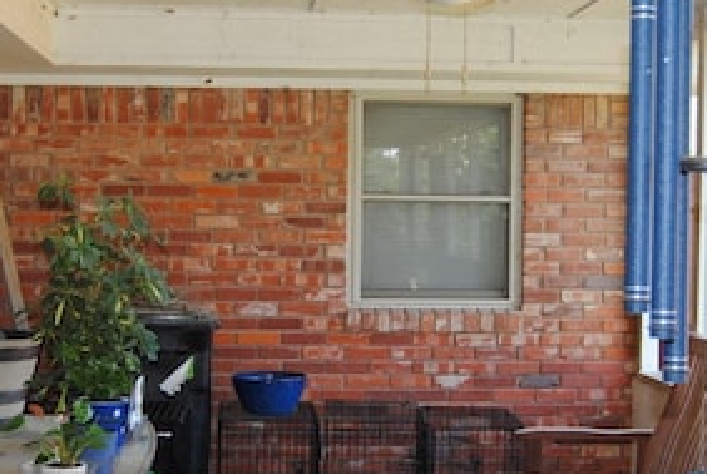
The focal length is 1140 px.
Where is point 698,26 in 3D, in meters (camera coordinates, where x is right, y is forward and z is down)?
(1.62, 5.47, -0.99)

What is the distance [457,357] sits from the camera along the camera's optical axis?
5837mm

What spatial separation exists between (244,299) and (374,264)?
0.71 meters

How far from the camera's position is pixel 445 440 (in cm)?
578

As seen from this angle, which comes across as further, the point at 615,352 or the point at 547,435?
the point at 615,352

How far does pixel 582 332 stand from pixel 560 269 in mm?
344

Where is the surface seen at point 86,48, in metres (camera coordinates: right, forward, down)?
(-1.24, 5.32, -0.87)

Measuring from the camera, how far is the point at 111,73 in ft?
18.4

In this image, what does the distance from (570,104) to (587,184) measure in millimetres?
422

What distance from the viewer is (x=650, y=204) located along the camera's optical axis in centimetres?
242

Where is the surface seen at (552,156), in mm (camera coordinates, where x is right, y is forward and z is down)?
(1022, 5928, -410)

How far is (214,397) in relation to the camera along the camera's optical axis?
571cm

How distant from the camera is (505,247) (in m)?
6.01

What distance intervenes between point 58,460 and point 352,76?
3.28 metres

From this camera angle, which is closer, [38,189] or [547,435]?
[547,435]

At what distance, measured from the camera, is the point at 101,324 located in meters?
3.98

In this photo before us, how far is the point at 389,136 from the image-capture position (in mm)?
5969

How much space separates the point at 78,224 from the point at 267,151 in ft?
5.11

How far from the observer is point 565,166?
5936 mm

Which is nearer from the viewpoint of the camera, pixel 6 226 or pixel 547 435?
pixel 547 435

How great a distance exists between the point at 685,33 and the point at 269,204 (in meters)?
3.57
